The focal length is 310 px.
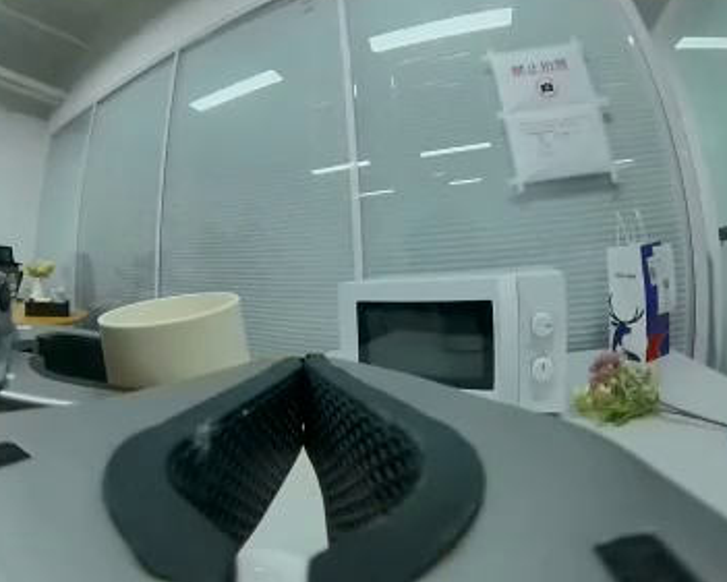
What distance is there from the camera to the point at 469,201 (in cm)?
94.6

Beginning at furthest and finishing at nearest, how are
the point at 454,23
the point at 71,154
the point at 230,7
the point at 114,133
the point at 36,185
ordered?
the point at 36,185 → the point at 71,154 → the point at 114,133 → the point at 230,7 → the point at 454,23

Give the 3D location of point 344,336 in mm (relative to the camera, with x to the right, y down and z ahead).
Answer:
(-38, 97, 683)

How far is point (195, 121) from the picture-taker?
1.257 meters

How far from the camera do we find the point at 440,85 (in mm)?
918

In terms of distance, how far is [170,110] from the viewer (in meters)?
1.310

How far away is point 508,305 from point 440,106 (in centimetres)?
74.5

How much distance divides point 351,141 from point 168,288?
1.126 m

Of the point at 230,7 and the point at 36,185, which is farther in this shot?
the point at 36,185

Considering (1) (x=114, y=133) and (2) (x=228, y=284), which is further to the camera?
(1) (x=114, y=133)

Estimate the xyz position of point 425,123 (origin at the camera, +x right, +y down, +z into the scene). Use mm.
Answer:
(226, -544, 950)

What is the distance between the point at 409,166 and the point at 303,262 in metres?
0.505

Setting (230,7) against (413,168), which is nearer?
(413,168)

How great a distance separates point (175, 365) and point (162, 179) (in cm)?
166.0

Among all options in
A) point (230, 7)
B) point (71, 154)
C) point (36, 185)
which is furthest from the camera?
point (36, 185)

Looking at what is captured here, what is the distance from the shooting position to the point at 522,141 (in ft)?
2.847

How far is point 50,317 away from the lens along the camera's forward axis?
122.5cm

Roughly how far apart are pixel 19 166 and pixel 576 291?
13.743ft

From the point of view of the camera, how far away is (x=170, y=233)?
1.351 meters

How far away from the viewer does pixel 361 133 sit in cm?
102.0

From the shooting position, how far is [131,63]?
4.698 feet

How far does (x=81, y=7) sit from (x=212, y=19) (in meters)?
2.010

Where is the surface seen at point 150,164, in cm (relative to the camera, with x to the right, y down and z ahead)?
(-118.6, -65.7, 138.7)
